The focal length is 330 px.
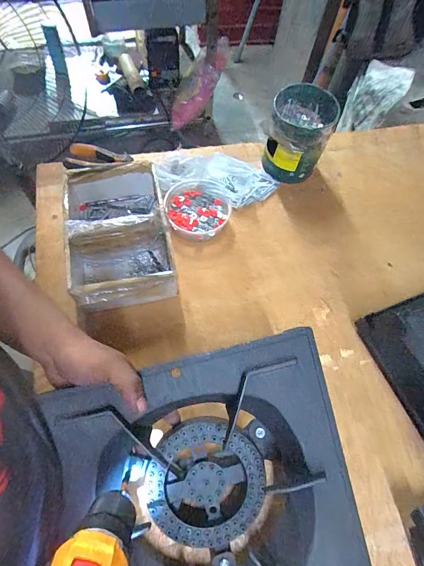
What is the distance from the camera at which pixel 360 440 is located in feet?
1.450

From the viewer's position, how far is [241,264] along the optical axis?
1.834ft

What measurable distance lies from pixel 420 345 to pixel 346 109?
967mm

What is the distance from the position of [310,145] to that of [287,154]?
0.041 meters

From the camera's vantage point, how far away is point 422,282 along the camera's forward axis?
0.546 metres

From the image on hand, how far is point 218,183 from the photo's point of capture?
0.591m

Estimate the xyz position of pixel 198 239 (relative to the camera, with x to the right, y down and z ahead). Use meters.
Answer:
(-0.023, -0.074, 0.560)

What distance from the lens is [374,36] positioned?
1.106 metres

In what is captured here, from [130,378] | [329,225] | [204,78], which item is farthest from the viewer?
[204,78]

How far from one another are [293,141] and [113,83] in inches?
52.91

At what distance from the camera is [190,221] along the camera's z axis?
0.573 metres

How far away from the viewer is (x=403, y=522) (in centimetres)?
40.6

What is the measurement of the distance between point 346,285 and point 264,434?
292mm

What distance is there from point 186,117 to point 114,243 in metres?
1.182

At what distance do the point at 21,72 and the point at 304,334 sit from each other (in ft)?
5.877

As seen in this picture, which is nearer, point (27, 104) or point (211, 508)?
point (211, 508)

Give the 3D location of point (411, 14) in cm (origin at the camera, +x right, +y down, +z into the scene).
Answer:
(60.0, -80.8, 98.3)

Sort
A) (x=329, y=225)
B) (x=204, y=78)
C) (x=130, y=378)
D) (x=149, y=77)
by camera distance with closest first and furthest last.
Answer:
(x=130, y=378) < (x=329, y=225) < (x=204, y=78) < (x=149, y=77)

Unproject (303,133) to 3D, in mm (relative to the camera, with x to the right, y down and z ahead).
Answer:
(149, -243, 532)

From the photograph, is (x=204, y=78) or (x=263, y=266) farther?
(x=204, y=78)

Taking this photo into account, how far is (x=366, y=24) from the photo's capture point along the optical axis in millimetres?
1064

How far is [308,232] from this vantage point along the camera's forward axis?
58.5 cm

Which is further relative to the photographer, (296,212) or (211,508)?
(296,212)
